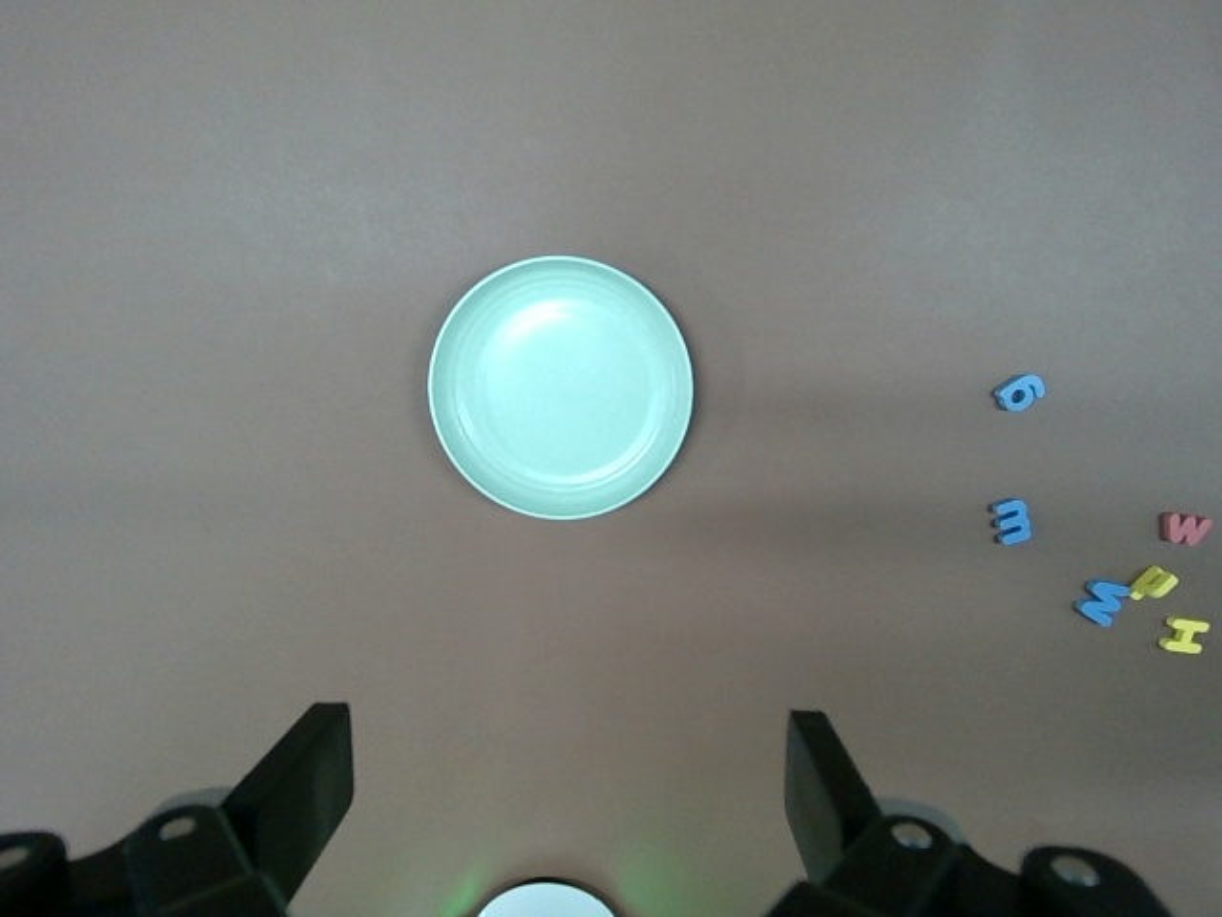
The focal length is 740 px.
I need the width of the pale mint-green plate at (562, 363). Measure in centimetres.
19.9
